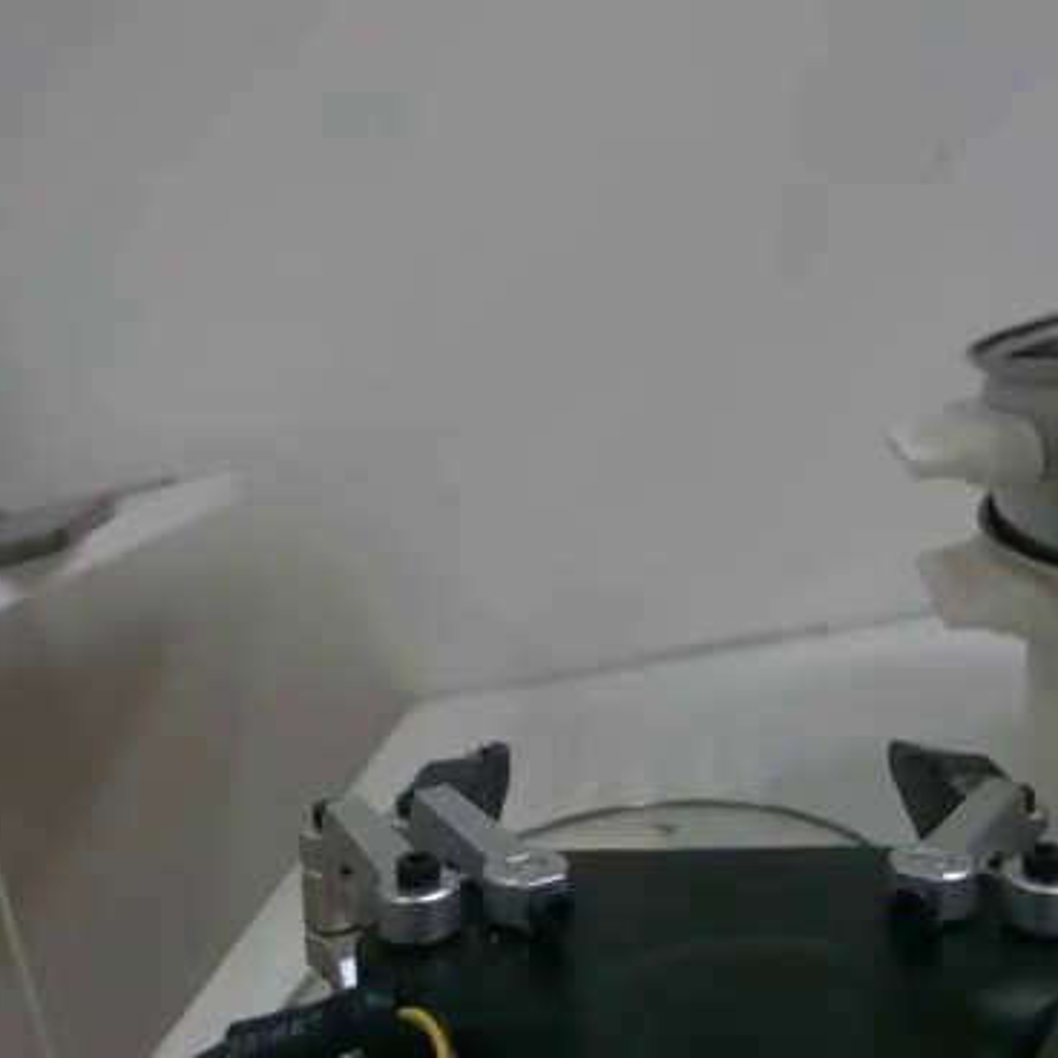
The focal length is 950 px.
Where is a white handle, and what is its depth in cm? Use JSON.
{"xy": [973, 441], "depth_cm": 34.4}
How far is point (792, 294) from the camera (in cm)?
67.8
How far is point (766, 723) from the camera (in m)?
0.604
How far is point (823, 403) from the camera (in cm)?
69.5
